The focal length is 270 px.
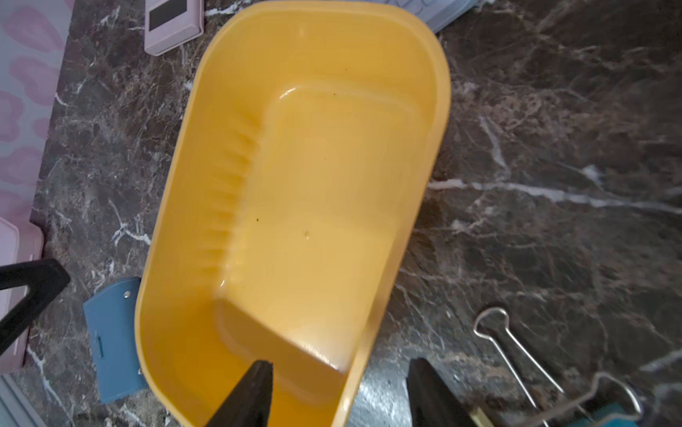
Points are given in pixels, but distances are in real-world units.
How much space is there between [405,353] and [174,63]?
0.351m

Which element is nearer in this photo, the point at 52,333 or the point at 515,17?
the point at 515,17

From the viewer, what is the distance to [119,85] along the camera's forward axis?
33.3 centimetres

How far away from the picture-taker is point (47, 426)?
340mm

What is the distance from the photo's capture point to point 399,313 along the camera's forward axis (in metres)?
0.180

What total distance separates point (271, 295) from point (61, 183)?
383 mm

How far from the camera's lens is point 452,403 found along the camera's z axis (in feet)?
0.231

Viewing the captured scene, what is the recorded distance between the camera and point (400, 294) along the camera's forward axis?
18.2 cm

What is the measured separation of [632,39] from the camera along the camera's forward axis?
147 millimetres

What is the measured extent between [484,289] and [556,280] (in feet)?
0.119

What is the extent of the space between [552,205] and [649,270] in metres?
0.050

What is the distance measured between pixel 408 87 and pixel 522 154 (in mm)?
80

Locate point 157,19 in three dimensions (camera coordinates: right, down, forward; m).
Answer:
(-0.197, -0.193, 0.288)

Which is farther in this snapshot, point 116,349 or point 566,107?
point 116,349

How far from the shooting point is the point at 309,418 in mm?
181

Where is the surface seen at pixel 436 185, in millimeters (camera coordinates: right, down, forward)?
(63, -17, 179)

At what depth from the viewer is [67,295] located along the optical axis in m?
0.344

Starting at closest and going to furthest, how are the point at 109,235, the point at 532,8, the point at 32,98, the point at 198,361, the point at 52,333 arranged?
the point at 532,8 < the point at 198,361 < the point at 109,235 < the point at 52,333 < the point at 32,98

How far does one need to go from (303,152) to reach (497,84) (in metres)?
0.140

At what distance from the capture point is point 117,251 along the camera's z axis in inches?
12.13

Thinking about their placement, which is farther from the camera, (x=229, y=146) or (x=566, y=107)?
(x=229, y=146)

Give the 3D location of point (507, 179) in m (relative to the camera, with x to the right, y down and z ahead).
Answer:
(0.100, -0.019, 0.163)

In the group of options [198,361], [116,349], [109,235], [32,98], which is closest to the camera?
[198,361]
